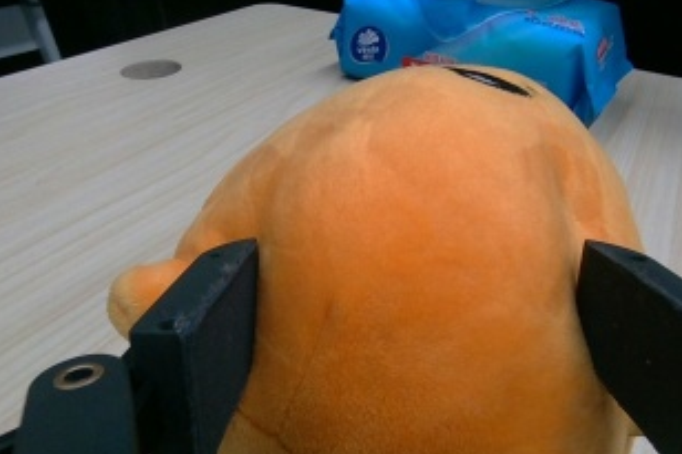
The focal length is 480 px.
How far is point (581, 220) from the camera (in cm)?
9.4
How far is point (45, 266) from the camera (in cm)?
21.4
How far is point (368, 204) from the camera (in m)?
0.077
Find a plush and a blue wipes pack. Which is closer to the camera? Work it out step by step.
Plush: at (424, 198), depth: about 7.7 cm
Blue wipes pack: at (494, 21), depth: about 32.2 cm
Comparison: 7.7 < 32.2
Answer: plush
